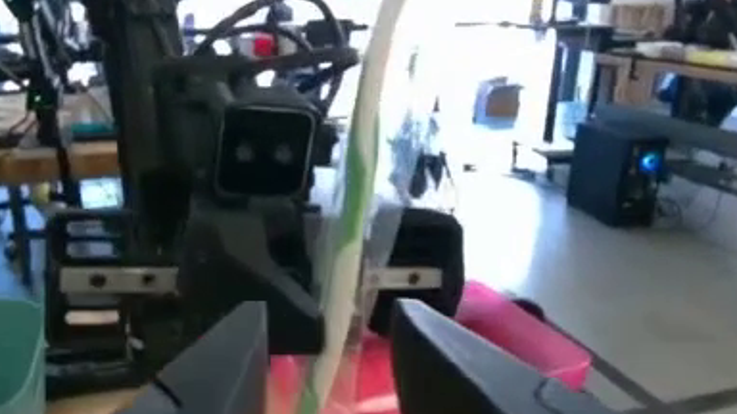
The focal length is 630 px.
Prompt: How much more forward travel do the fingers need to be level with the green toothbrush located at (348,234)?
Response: 66 mm along the approach axis.

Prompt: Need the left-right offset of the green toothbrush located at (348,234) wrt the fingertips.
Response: Close to 7 mm right.

